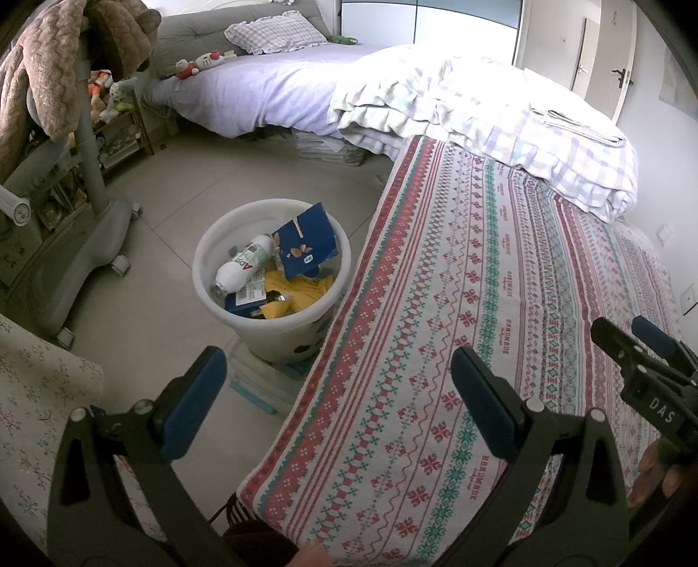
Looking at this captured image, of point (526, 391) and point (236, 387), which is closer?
point (526, 391)

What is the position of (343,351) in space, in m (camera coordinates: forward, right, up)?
(0.221, 0.005, -0.065)

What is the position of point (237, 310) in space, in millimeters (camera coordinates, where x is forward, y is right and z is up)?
(300, -119, -43)

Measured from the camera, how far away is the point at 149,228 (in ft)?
2.476

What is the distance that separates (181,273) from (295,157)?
2.082 ft

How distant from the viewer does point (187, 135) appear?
48.92 inches

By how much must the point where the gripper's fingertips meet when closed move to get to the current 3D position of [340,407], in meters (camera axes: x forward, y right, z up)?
(0.058, 0.002, -0.068)

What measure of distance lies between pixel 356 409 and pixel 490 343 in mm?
140

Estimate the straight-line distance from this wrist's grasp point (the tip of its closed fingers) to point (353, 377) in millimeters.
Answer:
87

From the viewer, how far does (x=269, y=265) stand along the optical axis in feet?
1.171

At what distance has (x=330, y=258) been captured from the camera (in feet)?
1.008

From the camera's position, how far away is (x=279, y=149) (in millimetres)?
1035

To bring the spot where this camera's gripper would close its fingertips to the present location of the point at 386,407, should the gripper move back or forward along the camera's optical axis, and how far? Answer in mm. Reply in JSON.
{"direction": "forward", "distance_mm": 57}

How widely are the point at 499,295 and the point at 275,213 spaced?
298 millimetres

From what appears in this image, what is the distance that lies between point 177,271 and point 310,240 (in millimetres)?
527

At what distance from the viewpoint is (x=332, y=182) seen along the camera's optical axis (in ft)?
2.903

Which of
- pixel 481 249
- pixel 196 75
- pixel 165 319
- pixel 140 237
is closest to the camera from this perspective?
pixel 481 249

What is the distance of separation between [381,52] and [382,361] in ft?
2.105

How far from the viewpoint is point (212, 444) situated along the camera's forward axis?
39.9 centimetres

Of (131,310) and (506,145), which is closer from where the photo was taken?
(506,145)

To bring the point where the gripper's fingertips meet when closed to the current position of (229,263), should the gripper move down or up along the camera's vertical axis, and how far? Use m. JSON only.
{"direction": "up", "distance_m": 0.048}

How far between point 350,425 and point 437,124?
1.666 feet

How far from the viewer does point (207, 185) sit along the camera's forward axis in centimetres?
89.2

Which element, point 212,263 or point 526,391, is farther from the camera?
point 212,263

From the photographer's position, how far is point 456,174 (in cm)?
39.1

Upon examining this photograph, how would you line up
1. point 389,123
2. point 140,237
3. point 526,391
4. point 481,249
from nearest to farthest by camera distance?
point 526,391, point 481,249, point 389,123, point 140,237

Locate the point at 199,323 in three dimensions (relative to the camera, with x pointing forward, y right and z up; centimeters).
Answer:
(55.9, -32.5, -11.4)
